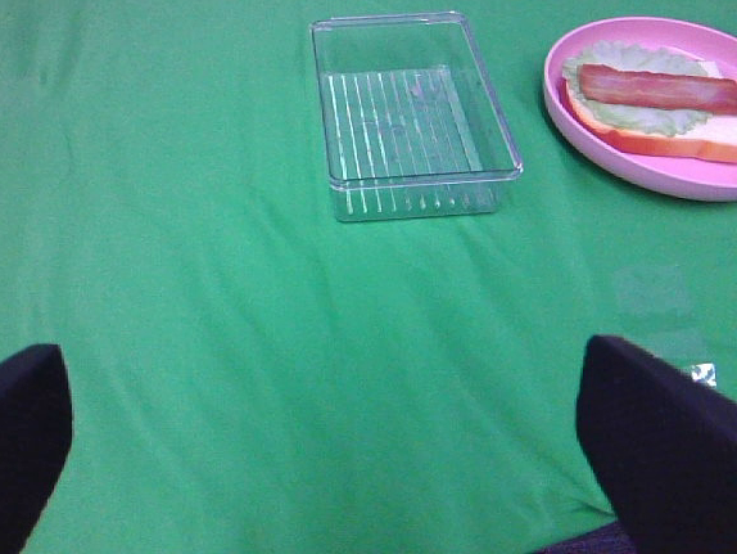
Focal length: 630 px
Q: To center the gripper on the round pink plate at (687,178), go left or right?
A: right
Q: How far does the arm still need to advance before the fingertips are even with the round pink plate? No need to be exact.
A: 33 centimeters
